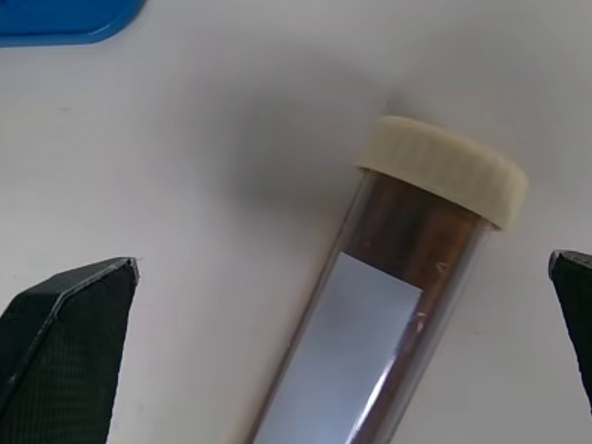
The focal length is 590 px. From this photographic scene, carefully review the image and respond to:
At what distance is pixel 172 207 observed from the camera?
0.15 m

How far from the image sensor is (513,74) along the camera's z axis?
0.453 feet

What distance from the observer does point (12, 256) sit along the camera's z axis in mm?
156

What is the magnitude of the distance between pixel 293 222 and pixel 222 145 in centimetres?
2.7

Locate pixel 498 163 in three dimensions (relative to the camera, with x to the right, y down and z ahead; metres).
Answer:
(0.040, -0.012, 0.118)

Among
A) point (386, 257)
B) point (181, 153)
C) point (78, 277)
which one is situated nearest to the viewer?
point (78, 277)

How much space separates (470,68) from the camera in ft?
0.46

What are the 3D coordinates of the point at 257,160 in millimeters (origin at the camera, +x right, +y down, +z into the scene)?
(-10, -15, 148)

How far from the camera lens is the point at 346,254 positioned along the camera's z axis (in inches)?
5.09

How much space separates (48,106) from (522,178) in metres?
0.12

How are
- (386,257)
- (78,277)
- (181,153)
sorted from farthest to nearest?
(181,153) → (386,257) → (78,277)

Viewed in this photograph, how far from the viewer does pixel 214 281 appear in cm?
14.7

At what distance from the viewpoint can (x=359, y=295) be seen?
124 millimetres

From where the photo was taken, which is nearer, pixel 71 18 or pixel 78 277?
pixel 78 277

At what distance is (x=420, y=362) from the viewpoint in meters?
0.13

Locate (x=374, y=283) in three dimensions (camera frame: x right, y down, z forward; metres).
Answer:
(0.016, 0.013, 0.123)

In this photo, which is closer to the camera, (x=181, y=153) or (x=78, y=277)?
(x=78, y=277)

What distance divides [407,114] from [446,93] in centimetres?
1.0

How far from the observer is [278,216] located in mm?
146

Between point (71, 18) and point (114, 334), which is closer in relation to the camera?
point (114, 334)

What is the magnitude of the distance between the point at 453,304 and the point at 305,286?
0.04 m

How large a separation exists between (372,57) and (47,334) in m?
0.10
